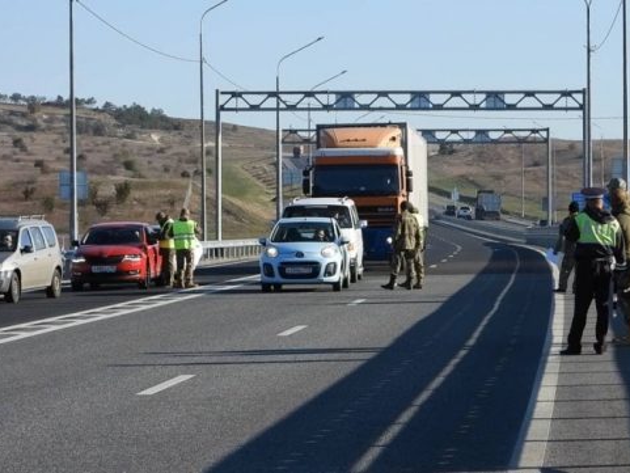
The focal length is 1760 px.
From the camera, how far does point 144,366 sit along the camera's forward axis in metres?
19.1

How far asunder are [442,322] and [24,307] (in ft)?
30.3

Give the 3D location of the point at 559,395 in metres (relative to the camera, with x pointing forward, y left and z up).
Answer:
(15.88, -2.21, -1.43)

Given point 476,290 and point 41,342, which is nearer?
point 41,342

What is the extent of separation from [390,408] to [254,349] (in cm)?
653

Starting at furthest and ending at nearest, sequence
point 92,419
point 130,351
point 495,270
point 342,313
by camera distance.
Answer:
1. point 495,270
2. point 342,313
3. point 130,351
4. point 92,419

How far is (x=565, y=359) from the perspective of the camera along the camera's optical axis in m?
19.6

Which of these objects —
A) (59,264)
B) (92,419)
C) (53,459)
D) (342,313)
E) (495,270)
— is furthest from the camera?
(495,270)

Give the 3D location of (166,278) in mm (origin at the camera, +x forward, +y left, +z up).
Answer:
(39632, 3332, -944)

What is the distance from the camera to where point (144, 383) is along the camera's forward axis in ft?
56.4

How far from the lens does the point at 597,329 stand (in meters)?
20.3

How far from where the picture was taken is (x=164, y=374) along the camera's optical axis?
1810 centimetres

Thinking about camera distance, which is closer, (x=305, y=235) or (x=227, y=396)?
(x=227, y=396)

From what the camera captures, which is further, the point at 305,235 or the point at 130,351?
the point at 305,235

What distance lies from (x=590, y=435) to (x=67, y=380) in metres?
6.30

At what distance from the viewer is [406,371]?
59.8 ft

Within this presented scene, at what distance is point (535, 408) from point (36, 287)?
2094 cm

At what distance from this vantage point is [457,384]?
55.4ft

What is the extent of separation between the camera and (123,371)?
18460mm

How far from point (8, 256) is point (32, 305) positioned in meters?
1.41

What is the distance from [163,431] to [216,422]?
0.70 metres

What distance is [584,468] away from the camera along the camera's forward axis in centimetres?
1142

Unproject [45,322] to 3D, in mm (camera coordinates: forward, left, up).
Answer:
(26937, 4125, -1322)
